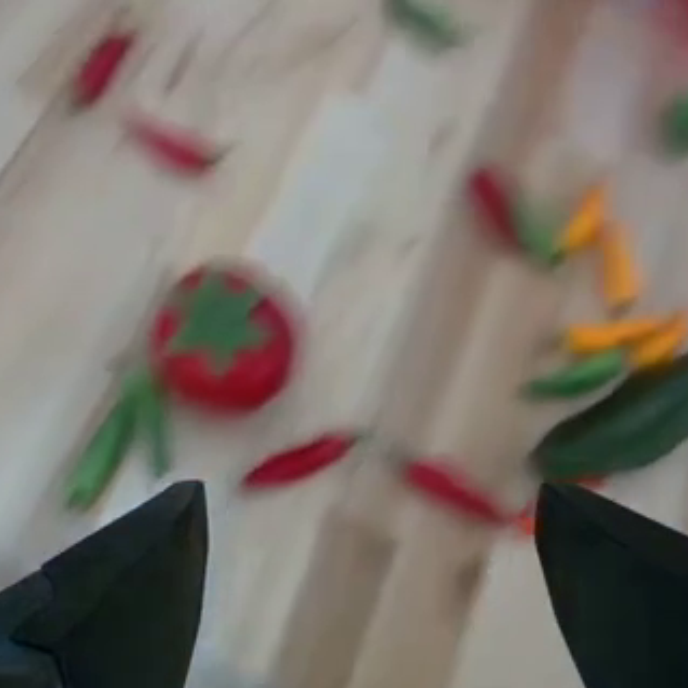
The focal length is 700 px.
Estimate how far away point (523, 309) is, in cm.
38.2
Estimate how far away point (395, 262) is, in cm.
38.1
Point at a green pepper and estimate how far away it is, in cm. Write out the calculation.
Location: (108, 445)
Edges: (71, 508), (135, 401)
Span in pixels = √((135 − 71)² + (508 − 401)²) = 125 px
Real span ≈ 5.6 cm
Distance = focal length × real span / span in pixels = 700 × 5.6 / 125 = 31.4 cm
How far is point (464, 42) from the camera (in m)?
0.439
